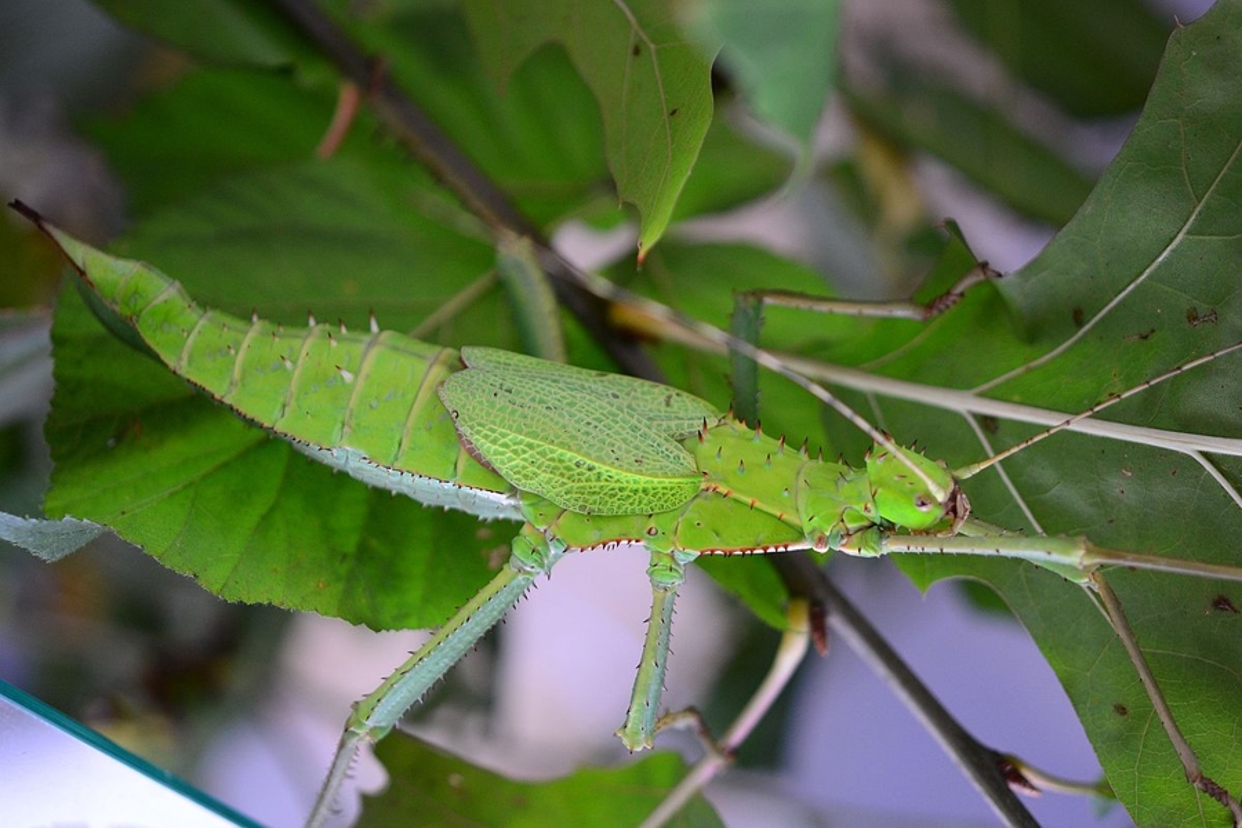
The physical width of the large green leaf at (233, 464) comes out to 65 mm.
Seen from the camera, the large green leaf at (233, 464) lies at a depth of 200 mm.
